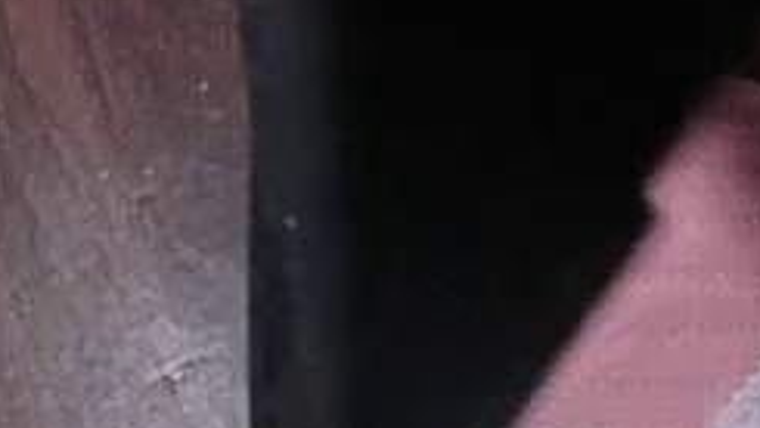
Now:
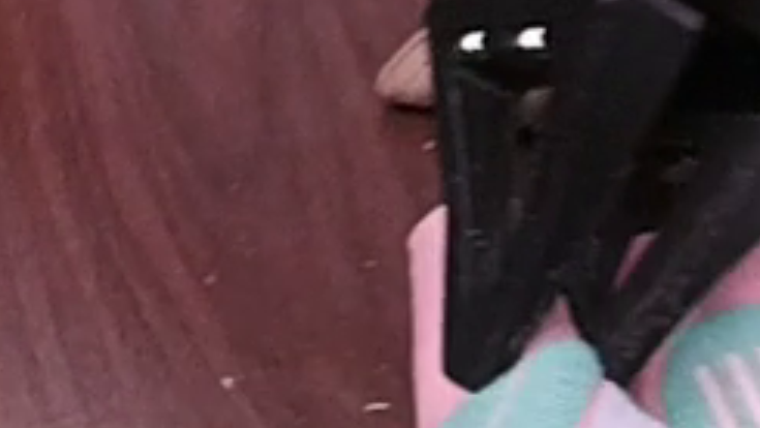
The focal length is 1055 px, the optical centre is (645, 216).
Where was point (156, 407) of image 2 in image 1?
[56, 420]
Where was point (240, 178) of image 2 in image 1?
out of view
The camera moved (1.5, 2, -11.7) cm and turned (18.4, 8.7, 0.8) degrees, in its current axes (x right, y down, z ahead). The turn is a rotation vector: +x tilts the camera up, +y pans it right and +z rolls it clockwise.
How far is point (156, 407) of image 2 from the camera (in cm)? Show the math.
Same point in image 1: (56, 420)
Lens distortion: too large to triangulate
Estimated depth ~ 20.8 cm
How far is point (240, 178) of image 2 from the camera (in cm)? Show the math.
Same point in image 1: out of view, so can't triangulate
Estimated depth ~ 25.1 cm
